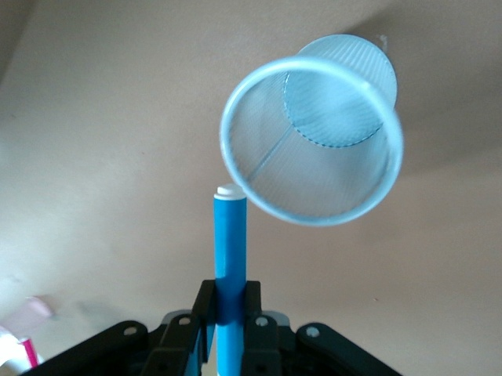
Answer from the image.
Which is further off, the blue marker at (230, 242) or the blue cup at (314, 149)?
blue cup
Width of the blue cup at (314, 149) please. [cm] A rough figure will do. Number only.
8
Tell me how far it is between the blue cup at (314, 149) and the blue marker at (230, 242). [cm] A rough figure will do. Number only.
13
